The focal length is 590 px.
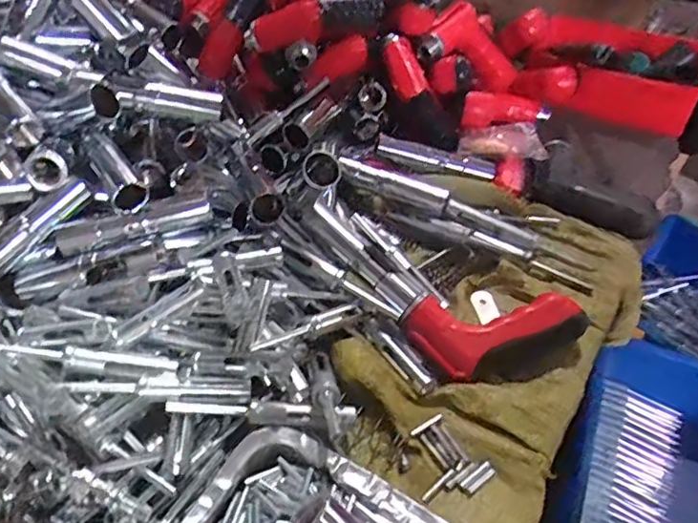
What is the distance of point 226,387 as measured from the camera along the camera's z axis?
40.4 cm

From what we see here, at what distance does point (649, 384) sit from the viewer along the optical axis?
0.931 m

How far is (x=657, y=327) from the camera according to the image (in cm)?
128.2

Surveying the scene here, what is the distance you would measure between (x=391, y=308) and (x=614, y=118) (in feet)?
1.330

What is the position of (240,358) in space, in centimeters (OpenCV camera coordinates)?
(-7.8, 6.9, 41.5)

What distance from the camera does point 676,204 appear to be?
165.1cm

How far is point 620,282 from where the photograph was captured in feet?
1.796

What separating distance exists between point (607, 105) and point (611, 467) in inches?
20.70

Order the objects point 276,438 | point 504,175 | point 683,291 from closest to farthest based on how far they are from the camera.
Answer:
point 276,438, point 504,175, point 683,291

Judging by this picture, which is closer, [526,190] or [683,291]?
[526,190]

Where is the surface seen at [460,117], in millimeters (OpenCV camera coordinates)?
(115, -148, 615)

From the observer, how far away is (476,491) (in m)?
0.413

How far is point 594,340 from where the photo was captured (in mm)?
500

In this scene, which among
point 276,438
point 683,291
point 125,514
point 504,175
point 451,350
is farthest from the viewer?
point 683,291

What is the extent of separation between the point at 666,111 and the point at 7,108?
658mm

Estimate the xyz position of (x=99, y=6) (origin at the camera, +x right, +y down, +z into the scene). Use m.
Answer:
(-0.222, -0.227, 0.512)

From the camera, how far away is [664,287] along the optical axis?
4.309 feet

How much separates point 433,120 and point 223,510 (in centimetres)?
40.8

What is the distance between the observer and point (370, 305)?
1.614 ft

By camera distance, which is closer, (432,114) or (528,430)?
(528,430)

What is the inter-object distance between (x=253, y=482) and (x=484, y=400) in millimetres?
179

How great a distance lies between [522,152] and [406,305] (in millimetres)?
228

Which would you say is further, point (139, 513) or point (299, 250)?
point (299, 250)
